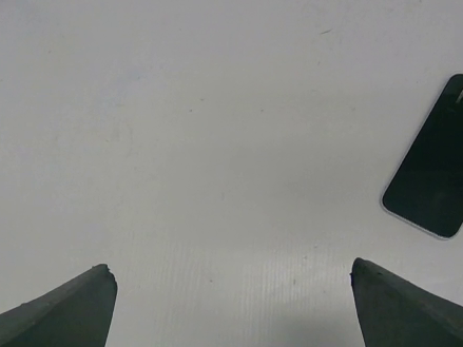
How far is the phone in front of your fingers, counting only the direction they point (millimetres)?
185
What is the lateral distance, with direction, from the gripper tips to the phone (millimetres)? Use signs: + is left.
-186
